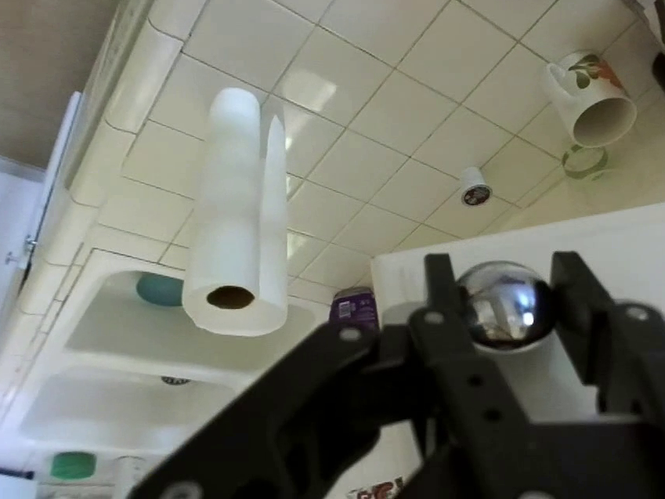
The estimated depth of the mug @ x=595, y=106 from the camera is 72.7 centimetres.
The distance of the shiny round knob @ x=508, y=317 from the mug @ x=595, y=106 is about 62.9 centimetres.
